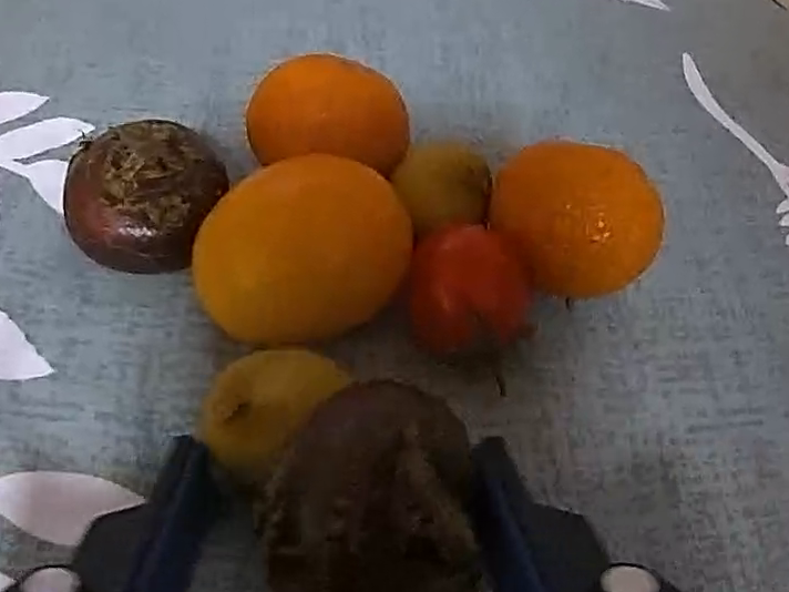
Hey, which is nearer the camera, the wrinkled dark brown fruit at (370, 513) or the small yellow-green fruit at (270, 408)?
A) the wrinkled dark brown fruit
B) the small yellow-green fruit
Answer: A
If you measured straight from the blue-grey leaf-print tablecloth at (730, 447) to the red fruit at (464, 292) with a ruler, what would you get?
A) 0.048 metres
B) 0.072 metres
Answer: B
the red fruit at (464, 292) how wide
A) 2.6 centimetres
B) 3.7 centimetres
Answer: A
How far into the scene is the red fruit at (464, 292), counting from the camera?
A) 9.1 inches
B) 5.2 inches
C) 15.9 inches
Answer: B
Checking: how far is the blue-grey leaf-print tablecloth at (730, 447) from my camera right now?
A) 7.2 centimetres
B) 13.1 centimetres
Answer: B
